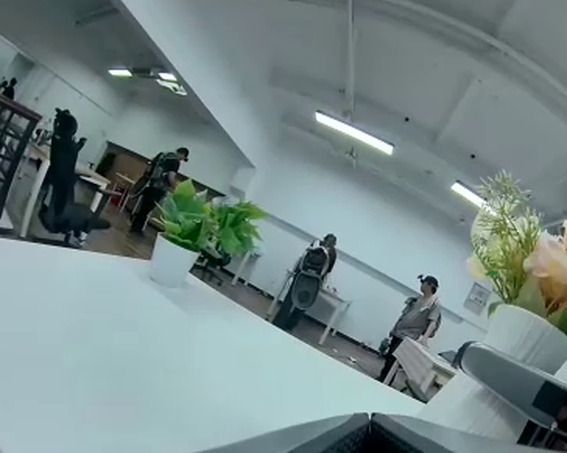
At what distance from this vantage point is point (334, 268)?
13.643ft

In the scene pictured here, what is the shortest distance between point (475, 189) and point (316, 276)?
264.2 cm

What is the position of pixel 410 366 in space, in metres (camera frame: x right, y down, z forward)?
(1.051, 1.193, 1.560)

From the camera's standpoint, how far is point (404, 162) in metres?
3.811

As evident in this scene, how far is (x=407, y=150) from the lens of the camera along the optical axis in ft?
11.333

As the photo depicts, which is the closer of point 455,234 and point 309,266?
point 309,266

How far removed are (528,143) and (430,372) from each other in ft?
9.501

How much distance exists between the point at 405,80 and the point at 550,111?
1.740 m

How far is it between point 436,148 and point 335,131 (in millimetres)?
1896

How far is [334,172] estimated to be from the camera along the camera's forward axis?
15.480 feet

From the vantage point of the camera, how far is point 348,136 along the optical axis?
422.9cm

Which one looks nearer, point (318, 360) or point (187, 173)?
point (318, 360)

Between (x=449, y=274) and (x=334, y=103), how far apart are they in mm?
3546

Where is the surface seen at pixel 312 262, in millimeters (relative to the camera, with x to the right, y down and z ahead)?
(330, 417, 2791)

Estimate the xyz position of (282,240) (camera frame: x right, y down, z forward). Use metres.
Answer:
(-0.020, 0.262, 4.630)

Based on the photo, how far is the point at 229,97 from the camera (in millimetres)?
3945

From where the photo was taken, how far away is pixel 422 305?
2.388 metres

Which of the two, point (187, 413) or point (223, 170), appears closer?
point (187, 413)

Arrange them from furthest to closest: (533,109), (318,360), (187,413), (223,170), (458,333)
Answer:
(223,170), (458,333), (533,109), (318,360), (187,413)

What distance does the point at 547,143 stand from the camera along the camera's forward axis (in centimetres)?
163.1

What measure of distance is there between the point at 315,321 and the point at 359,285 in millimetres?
1023

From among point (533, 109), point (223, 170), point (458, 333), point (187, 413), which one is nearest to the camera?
point (187, 413)

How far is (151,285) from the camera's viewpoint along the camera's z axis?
51.5cm
